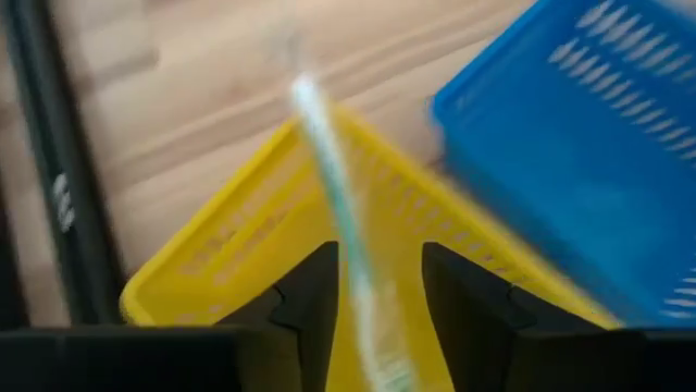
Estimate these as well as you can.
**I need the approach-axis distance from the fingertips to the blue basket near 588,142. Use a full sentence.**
The blue basket near 588,142 lies ahead of the gripper tips, along the gripper axis, by 3.9 inches.

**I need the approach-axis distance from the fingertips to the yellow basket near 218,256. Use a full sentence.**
The yellow basket near 218,256 lies ahead of the gripper tips, along the gripper axis, by 1.9 inches.

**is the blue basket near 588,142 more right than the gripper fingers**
Yes.

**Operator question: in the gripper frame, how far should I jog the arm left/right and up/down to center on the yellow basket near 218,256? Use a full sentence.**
The in-plane displacement from the gripper axis to the yellow basket near 218,256 amounts to 2.8 inches left and 1.0 inches down.

